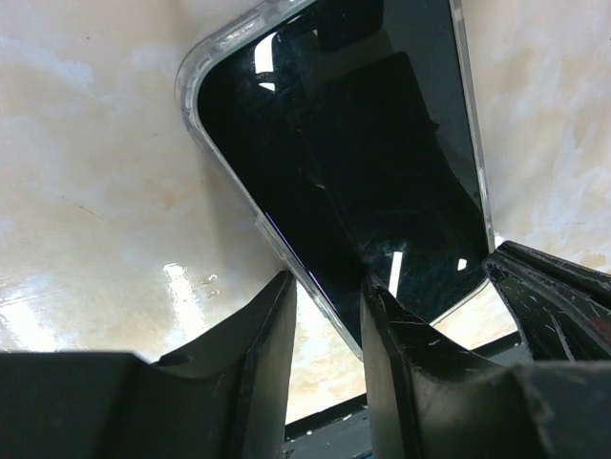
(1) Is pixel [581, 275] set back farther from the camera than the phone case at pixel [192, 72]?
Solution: yep
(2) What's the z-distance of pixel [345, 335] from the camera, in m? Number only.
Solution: 0.165
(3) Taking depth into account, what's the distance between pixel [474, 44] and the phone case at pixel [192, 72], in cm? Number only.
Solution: 8.5
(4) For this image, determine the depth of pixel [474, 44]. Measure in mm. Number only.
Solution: 123
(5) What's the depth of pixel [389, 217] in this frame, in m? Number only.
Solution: 0.139
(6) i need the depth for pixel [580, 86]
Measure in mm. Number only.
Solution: 151
